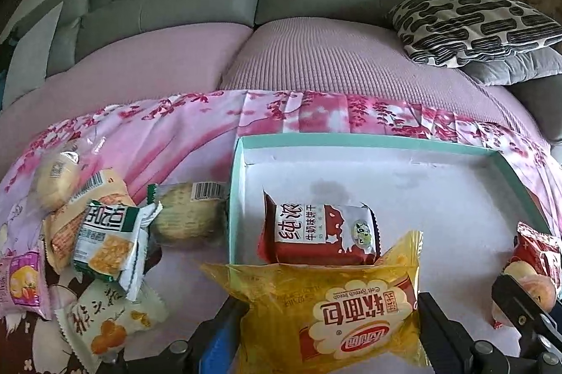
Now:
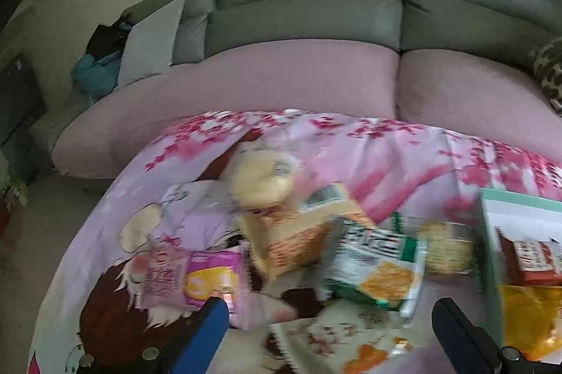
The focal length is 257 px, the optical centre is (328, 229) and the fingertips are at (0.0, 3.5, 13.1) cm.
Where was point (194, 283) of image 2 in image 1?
[13, 284]
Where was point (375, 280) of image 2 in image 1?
[101, 255]
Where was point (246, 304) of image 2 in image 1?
[45, 296]
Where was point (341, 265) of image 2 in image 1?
[79, 246]
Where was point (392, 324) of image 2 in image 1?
[130, 298]
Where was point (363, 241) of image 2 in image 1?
[97, 219]
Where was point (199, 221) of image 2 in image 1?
[27, 231]
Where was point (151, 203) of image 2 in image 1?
[3, 223]
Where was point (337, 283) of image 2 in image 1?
[77, 263]
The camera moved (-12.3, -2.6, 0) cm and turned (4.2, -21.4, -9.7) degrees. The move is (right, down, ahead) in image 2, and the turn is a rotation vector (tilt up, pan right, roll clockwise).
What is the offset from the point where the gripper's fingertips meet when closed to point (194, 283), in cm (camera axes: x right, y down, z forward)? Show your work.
Match in image 1: (13, 284)
Lens distortion: too large to triangulate
Estimated depth ≈ 16.6 cm
Right of the camera ≈ -9.7 cm
Down from the camera ≈ 4.0 cm
Offset = (right, down, depth) - fingertips = (-9.7, 4.0, 16.6) - (0.0, 3.5, 13.1) = (-9.7, 0.5, 3.5) cm
Between the fingers? no
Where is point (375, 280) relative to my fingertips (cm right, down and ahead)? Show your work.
Match in image 1: (101, 255)
Lens distortion: too large to triangulate
Estimated depth ≈ 15.8 cm
Right of the camera ≈ 3.0 cm
Down from the camera ≈ 3.3 cm
Offset = (right, down, depth) - fingertips = (3.0, 3.3, 15.8) - (0.0, 3.5, 13.1) = (3.0, -0.2, 2.7) cm
Between the fingers? no
